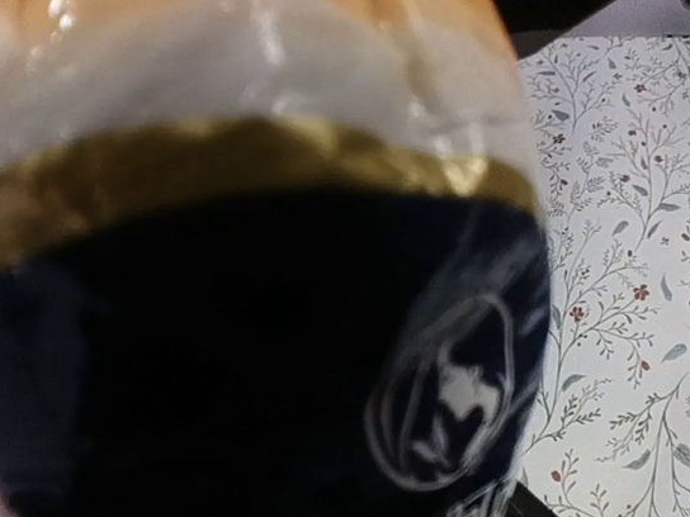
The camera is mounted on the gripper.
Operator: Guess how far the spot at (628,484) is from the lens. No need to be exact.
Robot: ~0.29 metres
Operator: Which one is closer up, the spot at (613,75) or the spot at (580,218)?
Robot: the spot at (580,218)
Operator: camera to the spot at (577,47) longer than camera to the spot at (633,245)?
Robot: yes
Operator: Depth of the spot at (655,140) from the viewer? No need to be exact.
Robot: ~0.44 metres
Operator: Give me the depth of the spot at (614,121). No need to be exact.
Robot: ~0.49 metres
